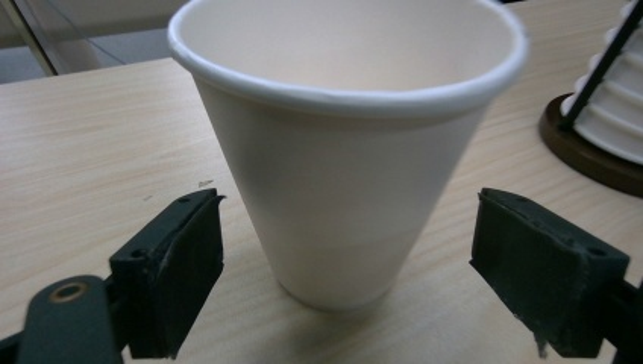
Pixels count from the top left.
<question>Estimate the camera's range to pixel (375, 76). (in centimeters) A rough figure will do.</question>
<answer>13 centimetres</answer>
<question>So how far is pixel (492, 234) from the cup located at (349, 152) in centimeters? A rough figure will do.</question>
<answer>5 centimetres</answer>
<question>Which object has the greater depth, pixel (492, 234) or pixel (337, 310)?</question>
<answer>pixel (337, 310)</answer>
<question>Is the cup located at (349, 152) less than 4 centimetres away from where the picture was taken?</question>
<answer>no</answer>
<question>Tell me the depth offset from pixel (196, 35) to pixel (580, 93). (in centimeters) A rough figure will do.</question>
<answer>11 centimetres</answer>
